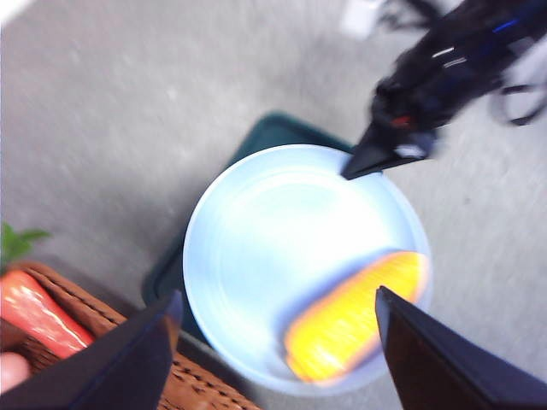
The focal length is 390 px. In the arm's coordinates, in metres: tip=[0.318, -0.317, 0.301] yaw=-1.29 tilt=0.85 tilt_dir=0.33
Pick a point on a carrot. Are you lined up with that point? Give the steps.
Carrot: pixel (34, 307)
Where the gripper would land, going straight down: (296, 361)
Gap right in the image ≈ -0.219 m
Gap up in the image ≈ 0.048 m
Image right, in the arm's axes = (cos(yaw), sin(yaw)) = (cos(-1.29), sin(-1.29)) = (0.277, -0.961)
Image up, in the arm's axes = (-sin(yaw), cos(yaw)) = (0.961, 0.277)
Move = gap right × image right + gap up × image up = -0.219 × (0.277, -0.961) + 0.048 × (0.961, 0.277) = (-0.015, 0.224) m
Target = tip + move = (0.318, -0.317) + (-0.015, 0.224) = (0.303, -0.093) m
Length of the move = √((-0.015)² + 0.224²) = 0.225 m
Lined up (within 0.02 m)? 0.225 ≥ 0.02, so no
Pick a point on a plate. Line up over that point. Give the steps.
Plate: pixel (282, 222)
Where the gripper would land, going straight down: (296, 361)
Gap right in the image ≈ -0.010 m
Gap up in the image ≈ 0.113 m
Image right, in the arm's axes = (cos(yaw), sin(yaw)) = (cos(-1.29), sin(-1.29)) = (0.277, -0.961)
Image up, in the arm's axes = (-sin(yaw), cos(yaw)) = (0.961, 0.277)
Move = gap right × image right + gap up × image up = -0.010 × (0.277, -0.961) + 0.113 × (0.961, 0.277) = (0.106, 0.041) m
Target = tip + move = (0.318, -0.317) + (0.106, 0.041) = (0.424, -0.276) m
Length of the move = √(0.106² + 0.041²) = 0.114 m
Lined up before moving (within 0.02 m)? 0.114 ≥ 0.02, so no
